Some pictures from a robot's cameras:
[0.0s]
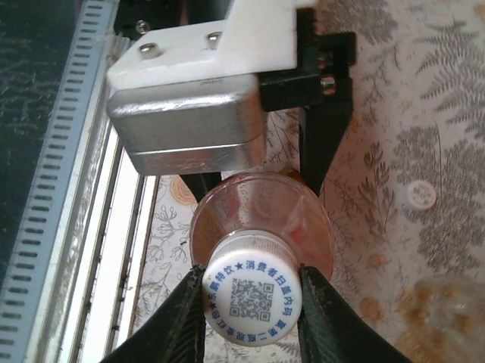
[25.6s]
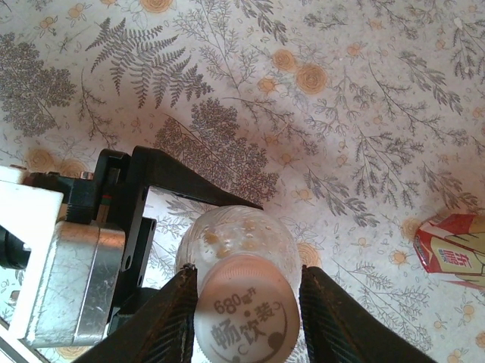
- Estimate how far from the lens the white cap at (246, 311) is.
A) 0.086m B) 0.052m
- A) 0.086m
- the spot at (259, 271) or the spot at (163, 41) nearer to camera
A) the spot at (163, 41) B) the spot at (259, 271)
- B) the spot at (259, 271)
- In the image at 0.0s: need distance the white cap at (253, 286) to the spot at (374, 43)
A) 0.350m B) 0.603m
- A) 0.350m
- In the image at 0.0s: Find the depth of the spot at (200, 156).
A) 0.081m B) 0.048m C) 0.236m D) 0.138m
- A) 0.081m
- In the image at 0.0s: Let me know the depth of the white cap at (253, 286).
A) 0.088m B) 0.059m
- A) 0.088m
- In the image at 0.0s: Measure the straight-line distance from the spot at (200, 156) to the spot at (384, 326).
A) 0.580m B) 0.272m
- B) 0.272m
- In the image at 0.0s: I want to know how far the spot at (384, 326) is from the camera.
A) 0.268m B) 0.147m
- A) 0.268m
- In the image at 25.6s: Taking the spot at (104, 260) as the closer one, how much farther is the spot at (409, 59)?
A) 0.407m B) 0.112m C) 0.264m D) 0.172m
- C) 0.264m
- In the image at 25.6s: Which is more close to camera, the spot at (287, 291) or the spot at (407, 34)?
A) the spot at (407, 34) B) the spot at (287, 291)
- B) the spot at (287, 291)
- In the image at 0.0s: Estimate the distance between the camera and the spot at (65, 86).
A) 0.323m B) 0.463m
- A) 0.323m
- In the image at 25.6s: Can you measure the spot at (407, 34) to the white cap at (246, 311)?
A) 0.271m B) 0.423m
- B) 0.423m
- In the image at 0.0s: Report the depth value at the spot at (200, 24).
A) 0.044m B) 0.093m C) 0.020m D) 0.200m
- B) 0.093m
